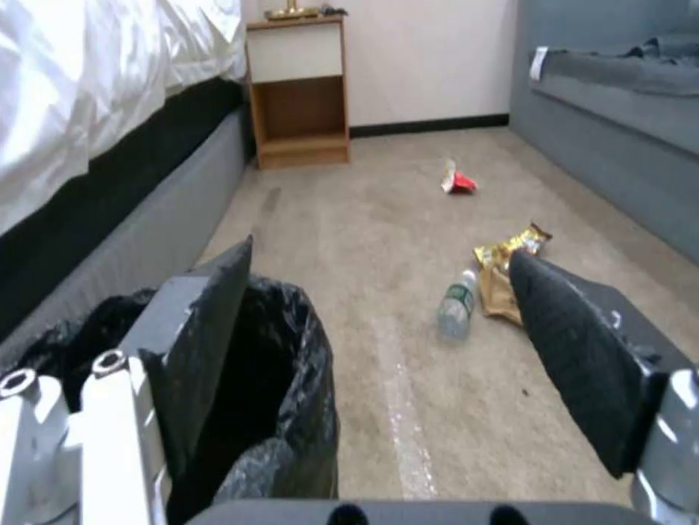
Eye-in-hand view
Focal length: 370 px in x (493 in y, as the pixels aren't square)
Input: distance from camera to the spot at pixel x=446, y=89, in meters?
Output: The depth is 1.785 meters.
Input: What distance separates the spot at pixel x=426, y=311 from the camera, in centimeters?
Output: About 78.2 centimeters from the camera.
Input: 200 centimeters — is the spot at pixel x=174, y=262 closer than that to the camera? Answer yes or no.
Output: yes
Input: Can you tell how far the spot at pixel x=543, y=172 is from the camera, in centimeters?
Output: 134.1 centimeters from the camera.
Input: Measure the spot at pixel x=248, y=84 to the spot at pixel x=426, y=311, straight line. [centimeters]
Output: That's roughly 106.7 centimeters.
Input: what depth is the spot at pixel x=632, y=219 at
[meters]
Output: Around 1.016 meters.
